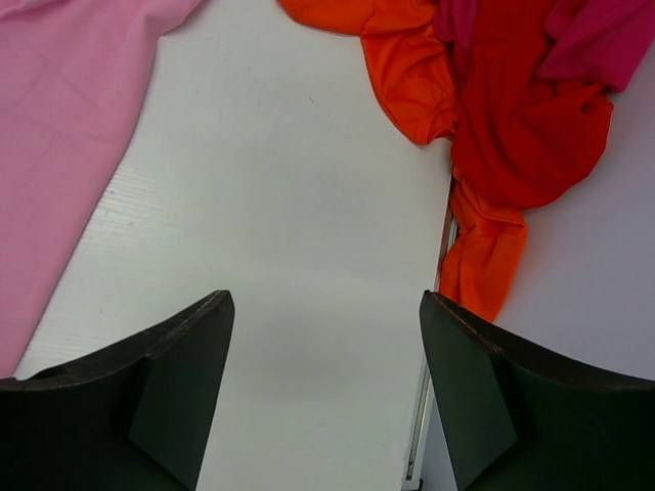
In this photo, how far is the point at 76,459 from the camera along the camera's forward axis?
60 mm

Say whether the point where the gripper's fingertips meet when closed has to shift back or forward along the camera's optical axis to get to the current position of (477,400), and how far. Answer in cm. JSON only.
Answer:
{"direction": "back", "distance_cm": 5.7}

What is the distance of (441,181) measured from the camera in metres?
0.457

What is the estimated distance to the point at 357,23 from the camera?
41.2 centimetres

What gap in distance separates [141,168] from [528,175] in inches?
14.15

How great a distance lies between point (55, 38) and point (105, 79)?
0.148 ft

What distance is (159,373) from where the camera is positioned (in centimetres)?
8.6

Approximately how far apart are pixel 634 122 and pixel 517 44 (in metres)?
0.123

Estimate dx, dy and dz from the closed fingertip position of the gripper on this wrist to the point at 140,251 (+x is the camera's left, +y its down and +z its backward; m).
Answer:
(0.156, -0.015, -0.192)

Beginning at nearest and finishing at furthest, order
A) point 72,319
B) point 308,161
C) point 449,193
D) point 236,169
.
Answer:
point 72,319
point 236,169
point 308,161
point 449,193

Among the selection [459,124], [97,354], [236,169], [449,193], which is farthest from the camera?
[449,193]

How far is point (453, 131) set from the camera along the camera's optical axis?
44.1 centimetres

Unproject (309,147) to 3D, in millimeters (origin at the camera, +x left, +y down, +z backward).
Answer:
(14, -95, -399)

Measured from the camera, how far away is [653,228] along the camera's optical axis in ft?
1.057

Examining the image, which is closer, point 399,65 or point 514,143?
point 514,143

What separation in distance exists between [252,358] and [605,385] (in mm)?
341

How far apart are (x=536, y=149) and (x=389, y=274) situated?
0.187 meters

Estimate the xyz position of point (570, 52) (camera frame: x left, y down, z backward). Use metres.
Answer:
(-0.207, -0.160, -0.334)

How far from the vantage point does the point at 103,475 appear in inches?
2.66

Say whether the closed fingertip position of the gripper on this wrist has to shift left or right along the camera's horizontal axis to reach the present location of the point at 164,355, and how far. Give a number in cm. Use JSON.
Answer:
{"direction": "left", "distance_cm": 3.5}

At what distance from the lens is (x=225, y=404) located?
363 mm

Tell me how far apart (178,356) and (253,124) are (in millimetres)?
317

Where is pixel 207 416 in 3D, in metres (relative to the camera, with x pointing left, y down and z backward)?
(0.035, 0.051, -0.118)

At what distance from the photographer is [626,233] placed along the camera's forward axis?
13.36 inches

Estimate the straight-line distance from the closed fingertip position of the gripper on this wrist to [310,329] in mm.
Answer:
254

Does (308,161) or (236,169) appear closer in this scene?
(236,169)
